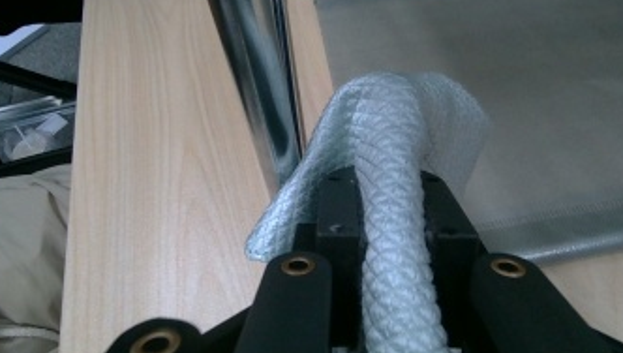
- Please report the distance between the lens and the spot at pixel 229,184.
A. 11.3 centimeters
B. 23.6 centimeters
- B
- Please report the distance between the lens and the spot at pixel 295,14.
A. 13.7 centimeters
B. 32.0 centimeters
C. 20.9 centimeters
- B
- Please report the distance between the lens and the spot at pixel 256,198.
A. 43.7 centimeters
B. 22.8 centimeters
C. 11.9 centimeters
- B
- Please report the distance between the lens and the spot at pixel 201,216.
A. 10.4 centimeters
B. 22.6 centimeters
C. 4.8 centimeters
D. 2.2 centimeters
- B
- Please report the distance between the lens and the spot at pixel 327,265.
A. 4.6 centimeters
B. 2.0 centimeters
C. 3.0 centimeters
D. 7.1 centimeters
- D
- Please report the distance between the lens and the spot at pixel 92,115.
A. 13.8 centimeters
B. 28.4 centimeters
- B
